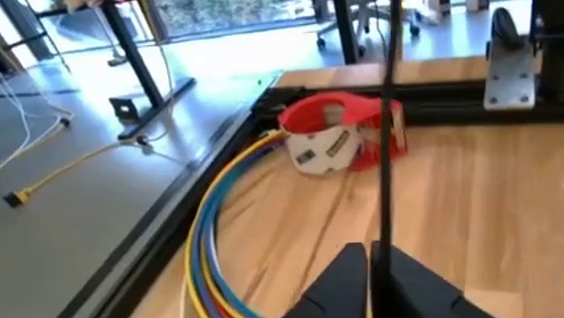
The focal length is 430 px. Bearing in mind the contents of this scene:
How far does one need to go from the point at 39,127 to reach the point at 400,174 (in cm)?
332.6

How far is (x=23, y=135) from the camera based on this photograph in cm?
315.2

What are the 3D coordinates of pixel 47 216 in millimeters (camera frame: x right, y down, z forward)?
(-1154, 290, 2198)

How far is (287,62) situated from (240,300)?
2.805 meters

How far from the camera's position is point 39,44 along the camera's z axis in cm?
421.2

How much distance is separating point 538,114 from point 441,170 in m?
0.122

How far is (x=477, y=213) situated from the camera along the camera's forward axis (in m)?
0.354

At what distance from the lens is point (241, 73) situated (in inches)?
122.07

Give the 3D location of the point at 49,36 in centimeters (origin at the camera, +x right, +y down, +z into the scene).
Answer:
(-208.7, -109.5, 415.5)

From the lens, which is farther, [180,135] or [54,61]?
[54,61]

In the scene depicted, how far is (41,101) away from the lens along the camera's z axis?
3.690m

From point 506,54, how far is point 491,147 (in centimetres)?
16.5

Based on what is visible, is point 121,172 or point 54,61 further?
point 54,61

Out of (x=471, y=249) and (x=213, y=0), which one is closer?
(x=471, y=249)

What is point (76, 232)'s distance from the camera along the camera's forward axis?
2.005 metres

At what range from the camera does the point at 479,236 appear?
33.5 centimetres

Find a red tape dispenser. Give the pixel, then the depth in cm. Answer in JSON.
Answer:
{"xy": [336, 135], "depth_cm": 43.6}

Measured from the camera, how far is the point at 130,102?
2903 millimetres
